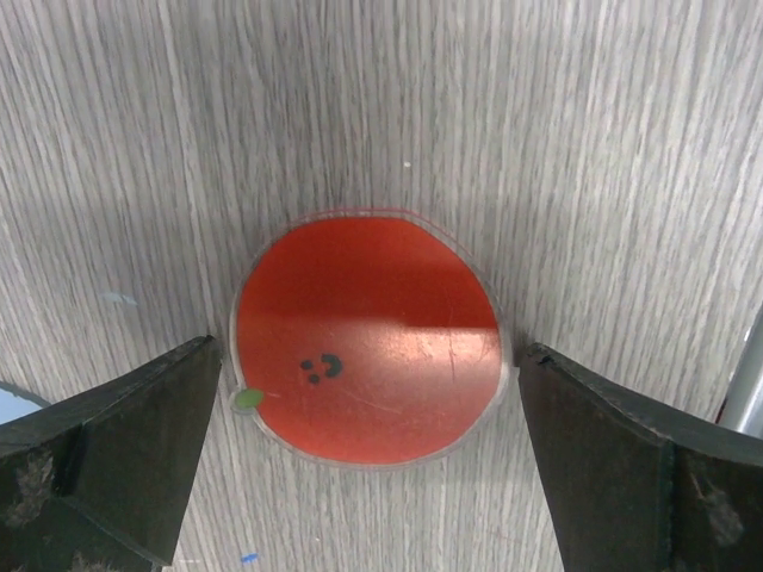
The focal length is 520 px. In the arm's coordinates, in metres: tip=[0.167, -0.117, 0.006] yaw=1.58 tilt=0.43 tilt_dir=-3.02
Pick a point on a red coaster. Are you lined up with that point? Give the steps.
Red coaster: at (370, 342)
Spot straight below the gripper: (365, 354)
Error right in the image ≈ 0.002 m
Error up in the image ≈ 0.006 m
Image right, in the arm's axes = (cos(yaw), sin(yaw)) = (cos(1.58), sin(1.58)) = (-0.009, 1.000)
Image up, in the arm's axes = (-sin(yaw), cos(yaw)) = (-1.000, -0.009)
Move = error right * image right + error up * image up = 0.002 * (-0.009, 1.000) + 0.006 * (-1.000, -0.009) = (-0.006, 0.002) m
New position = tip + move = (0.167, -0.117) + (-0.006, 0.002) = (0.161, -0.115) m
Length of the move = sqrt((-0.006)^2 + 0.002^2) = 0.006 m
Lined up (within 0.02 m)? 0.006 < 0.02, so yes
